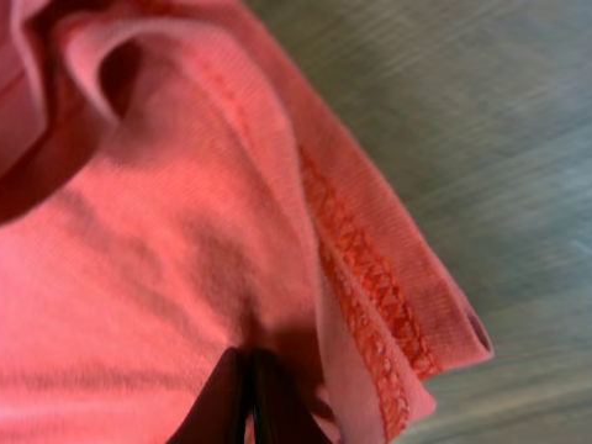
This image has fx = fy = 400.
Question: For the log: distance between the spot at pixel [526, 132] and the spot at pixel [213, 354] in cm? Answer in JSON.
Answer: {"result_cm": 8.1}

Question: Which sits further from the lens, the spot at pixel [581, 121] or the spot at pixel [213, 354]? Answer in JSON.
Answer: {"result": "spot at pixel [213, 354]"}

Question: If I'm looking through this camera, how far away is the spot at pixel [100, 215] in cm? Answer in JSON.
Answer: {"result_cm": 9.0}

Question: The spot at pixel [581, 121] is how far from the spot at pixel [95, 114] in cm? Answer in JSON.
Answer: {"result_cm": 9.2}

Question: Could you estimate how far the spot at pixel [526, 132] is from the camera in cm? Answer in JSON.
Answer: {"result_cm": 7.3}

Question: How far does the camera sit from the spot at pixel [289, 79] in cm? Answer in JSON.
Answer: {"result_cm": 7.6}

Question: How far is the spot at pixel [95, 114] from me, looking through this camera in cm? Answer in JSON.
Answer: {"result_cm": 8.3}

